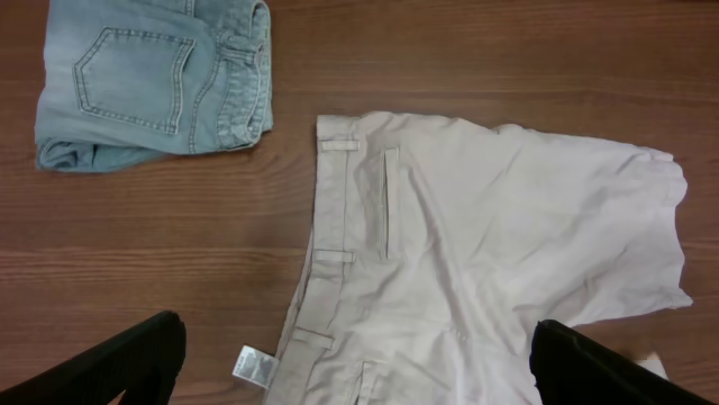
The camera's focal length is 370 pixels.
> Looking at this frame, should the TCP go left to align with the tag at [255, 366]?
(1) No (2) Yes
2
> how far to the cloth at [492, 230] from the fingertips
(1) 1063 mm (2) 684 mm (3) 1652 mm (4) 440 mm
4
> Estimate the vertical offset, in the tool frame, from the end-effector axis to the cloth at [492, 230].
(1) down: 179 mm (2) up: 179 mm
1
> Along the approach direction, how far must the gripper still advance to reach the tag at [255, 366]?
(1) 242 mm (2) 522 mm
1
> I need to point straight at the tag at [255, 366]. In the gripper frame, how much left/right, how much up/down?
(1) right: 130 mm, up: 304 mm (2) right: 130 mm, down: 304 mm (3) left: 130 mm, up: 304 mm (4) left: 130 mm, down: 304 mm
4
